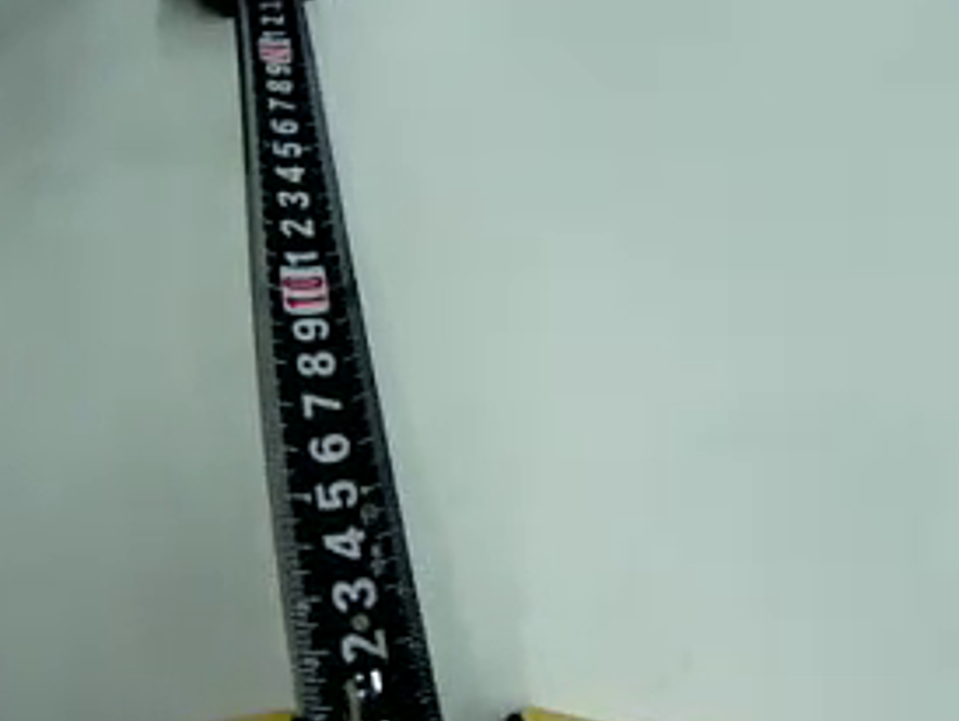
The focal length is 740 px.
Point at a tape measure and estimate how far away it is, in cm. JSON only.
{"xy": [369, 694], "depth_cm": 12.2}
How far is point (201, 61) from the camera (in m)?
0.237
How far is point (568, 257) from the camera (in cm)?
18.0
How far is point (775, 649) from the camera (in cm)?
12.9
